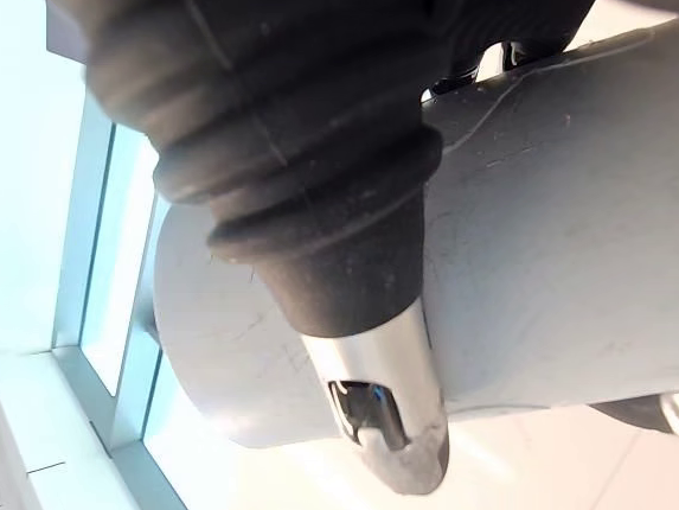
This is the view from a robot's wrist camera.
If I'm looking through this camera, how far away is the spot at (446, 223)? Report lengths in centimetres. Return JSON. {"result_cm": 8.5}
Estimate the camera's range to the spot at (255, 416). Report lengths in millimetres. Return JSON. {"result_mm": 100}
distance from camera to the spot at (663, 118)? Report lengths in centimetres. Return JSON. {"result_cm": 7.5}
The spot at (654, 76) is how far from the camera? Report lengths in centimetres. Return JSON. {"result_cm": 7.7}
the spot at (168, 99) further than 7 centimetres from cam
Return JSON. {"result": false}
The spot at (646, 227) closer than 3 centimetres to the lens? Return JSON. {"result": false}
